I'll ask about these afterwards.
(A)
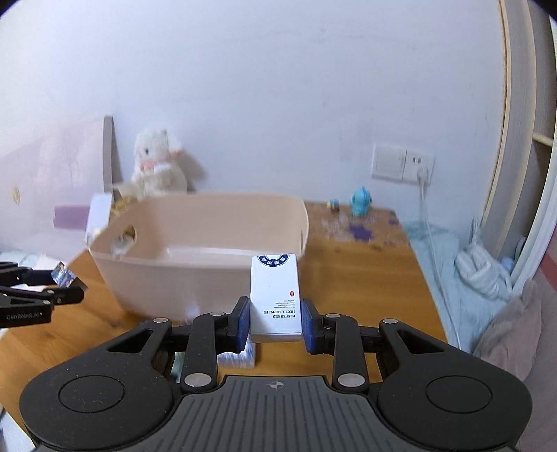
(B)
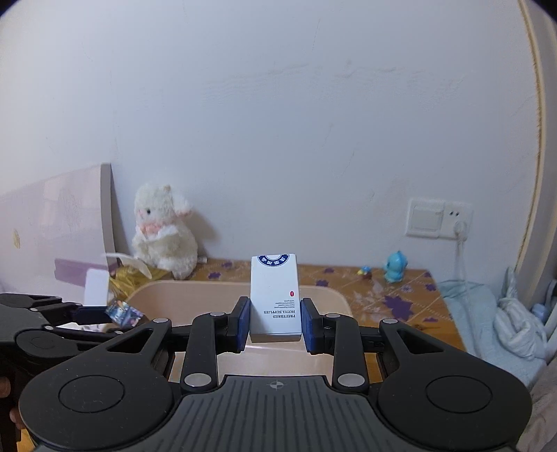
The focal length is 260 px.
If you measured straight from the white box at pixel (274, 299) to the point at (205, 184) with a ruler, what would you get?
approx. 0.513 meters
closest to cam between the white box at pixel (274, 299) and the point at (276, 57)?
the white box at pixel (274, 299)
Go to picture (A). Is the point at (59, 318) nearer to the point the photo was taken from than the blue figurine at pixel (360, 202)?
yep
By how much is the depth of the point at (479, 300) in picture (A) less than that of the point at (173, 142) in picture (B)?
0.122 meters
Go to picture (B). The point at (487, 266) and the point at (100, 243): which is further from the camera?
the point at (100, 243)
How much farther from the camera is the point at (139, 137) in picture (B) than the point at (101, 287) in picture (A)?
0.178 meters
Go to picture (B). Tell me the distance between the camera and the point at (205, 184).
approx. 0.593 meters
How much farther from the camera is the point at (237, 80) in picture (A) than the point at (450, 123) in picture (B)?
0.136 meters
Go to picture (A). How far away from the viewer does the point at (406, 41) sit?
approx. 0.425 meters
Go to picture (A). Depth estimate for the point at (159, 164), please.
approx. 0.596 meters
